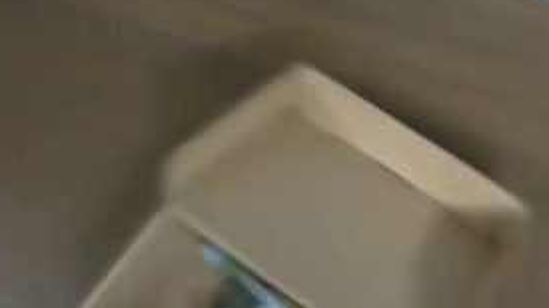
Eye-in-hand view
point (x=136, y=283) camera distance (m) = 0.45
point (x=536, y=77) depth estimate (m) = 0.51
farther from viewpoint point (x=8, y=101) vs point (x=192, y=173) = point (x=8, y=101)
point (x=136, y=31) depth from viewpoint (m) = 0.58
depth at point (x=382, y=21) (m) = 0.55
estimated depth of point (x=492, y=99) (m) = 0.51
